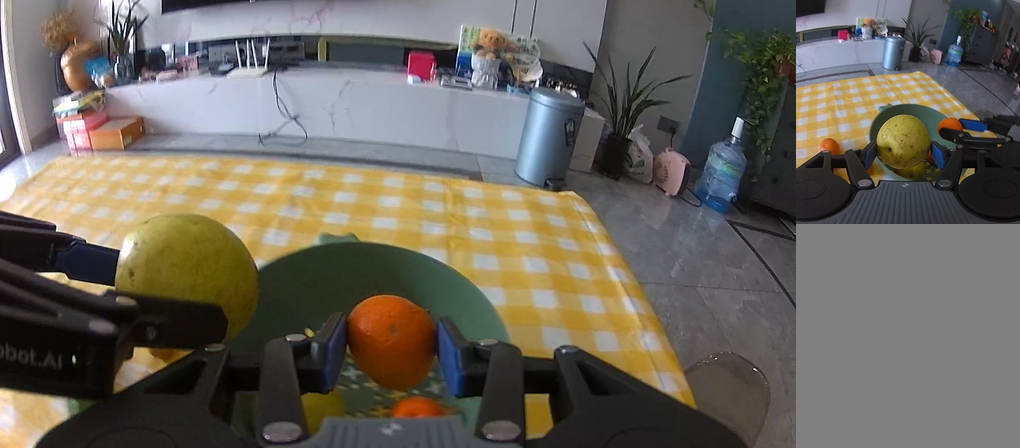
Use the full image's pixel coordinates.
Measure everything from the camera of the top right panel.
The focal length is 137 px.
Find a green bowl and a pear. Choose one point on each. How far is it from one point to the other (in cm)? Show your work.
Green bowl: at (919, 110), depth ≈ 33.9 cm
Pear: at (903, 141), depth ≈ 12.4 cm
Offset in the image plane ≈ 4.7 cm
Depth offset = 33.9 − 12.4 = 21.5 cm
Total distance = √(offset in the image plane² + depth offset²) = √(4.7² + 21.5²) = 22.0 cm
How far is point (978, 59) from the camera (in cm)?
266.4
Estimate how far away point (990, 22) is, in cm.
229.1
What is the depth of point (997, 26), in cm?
237.4
